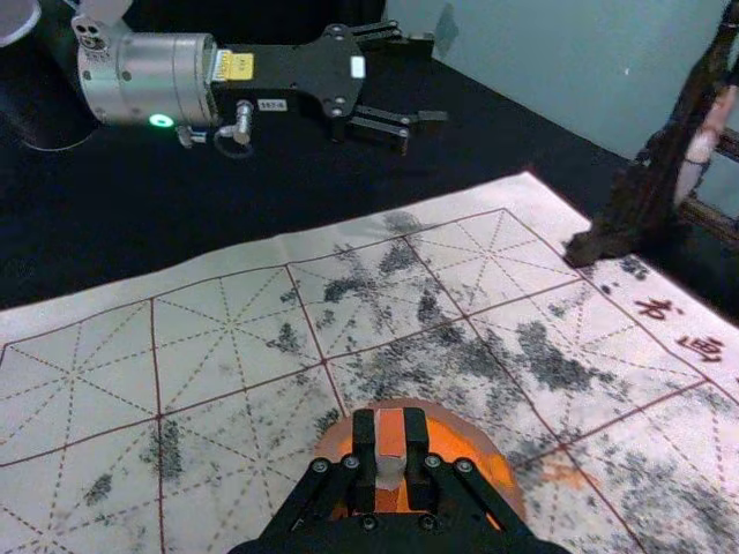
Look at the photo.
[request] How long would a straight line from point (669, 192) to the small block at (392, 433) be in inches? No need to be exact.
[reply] 10 inches.
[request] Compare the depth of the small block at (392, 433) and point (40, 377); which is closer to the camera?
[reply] The small block at (392, 433).
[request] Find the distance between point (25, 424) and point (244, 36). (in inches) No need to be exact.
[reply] 30 inches.
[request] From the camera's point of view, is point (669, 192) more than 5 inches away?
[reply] Yes.
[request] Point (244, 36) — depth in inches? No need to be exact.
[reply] 32 inches.
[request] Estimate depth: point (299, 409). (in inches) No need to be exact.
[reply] 10 inches.
